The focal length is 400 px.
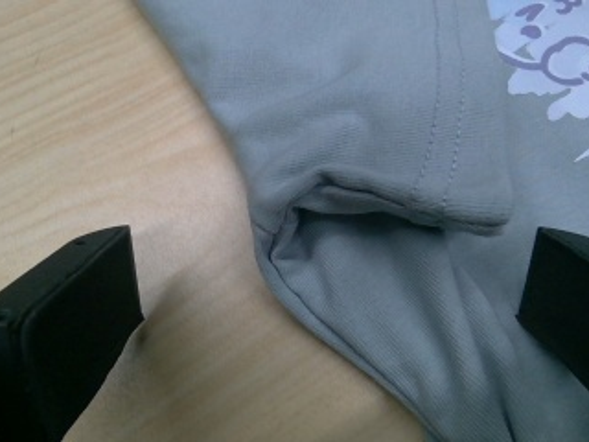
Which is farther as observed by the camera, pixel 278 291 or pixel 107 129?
pixel 107 129

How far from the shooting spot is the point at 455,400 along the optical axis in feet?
0.26

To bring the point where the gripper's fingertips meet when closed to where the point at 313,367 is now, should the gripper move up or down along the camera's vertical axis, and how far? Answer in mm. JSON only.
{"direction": "down", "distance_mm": 27}

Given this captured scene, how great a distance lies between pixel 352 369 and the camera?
90 millimetres

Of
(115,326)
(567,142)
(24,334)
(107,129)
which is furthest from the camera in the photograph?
(107,129)

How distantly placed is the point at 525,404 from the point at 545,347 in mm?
13

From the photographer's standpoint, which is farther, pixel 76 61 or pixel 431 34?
pixel 76 61

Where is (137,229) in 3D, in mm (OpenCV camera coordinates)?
(-43, 2, 108)

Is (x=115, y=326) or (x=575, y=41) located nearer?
(x=115, y=326)

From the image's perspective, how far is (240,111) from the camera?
102 mm

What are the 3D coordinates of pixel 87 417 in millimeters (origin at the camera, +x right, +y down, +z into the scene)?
(-48, 46, 92)

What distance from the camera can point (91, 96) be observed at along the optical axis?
0.12 m

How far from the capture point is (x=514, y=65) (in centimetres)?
10.7

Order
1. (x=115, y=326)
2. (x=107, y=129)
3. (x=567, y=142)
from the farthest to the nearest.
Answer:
(x=107, y=129) > (x=567, y=142) > (x=115, y=326)

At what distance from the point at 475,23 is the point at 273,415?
0.11 m

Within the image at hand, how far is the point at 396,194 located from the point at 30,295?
0.07m

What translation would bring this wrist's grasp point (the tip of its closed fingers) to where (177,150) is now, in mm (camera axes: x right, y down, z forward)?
(-43, -28, 3)

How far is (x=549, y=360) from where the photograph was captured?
81mm

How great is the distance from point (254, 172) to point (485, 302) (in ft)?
0.19

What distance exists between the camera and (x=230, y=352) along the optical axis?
0.314 feet

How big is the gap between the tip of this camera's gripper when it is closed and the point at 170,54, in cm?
8.0

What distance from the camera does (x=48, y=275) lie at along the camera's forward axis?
0.07 metres

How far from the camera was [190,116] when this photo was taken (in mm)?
120

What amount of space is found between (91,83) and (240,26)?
5.3 cm

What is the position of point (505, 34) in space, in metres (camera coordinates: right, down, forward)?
(0.059, -0.053, 0.112)

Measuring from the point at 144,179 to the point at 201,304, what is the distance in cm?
4.0

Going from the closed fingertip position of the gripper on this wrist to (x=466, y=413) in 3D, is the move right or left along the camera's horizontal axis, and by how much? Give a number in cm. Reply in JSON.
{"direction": "right", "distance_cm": 2.4}
